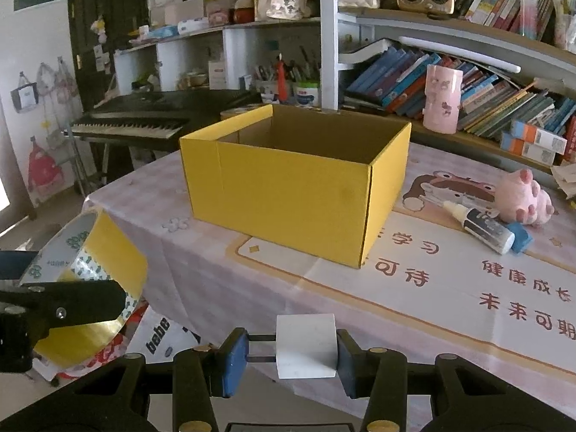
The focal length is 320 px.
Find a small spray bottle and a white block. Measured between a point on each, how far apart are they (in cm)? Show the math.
Small spray bottle: at (477, 223), depth ≈ 37.0 cm
White block: at (305, 339), depth ≈ 13.1 cm
Gap in the image plane ≈ 25.6 cm
Depth gap = 37.0 − 13.1 = 23.9 cm
Distance = √(gap in the image plane² + depth gap²) = √(25.6² + 23.9²) = 35.0 cm
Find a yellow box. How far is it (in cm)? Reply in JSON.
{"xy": [313, 182], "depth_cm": 30.4}
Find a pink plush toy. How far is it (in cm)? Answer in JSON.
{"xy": [522, 202], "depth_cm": 37.1}
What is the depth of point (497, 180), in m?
0.55
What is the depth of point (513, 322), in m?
0.27
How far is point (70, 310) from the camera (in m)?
0.11
